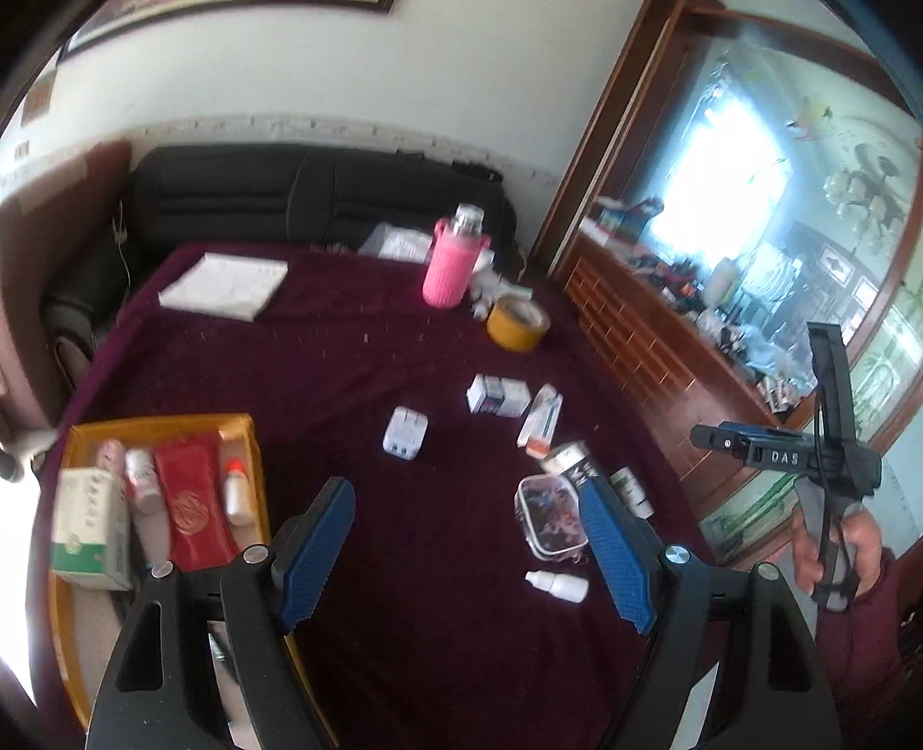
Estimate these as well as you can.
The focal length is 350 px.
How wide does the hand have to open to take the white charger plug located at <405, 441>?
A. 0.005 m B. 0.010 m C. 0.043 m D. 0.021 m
C
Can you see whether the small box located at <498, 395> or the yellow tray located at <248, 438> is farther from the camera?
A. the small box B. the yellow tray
A
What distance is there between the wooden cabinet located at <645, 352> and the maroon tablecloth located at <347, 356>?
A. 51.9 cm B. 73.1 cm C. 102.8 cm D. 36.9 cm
C
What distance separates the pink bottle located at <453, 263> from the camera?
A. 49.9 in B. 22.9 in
B
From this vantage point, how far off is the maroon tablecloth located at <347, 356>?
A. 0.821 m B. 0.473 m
B
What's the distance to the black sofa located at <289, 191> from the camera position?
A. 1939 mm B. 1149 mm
B
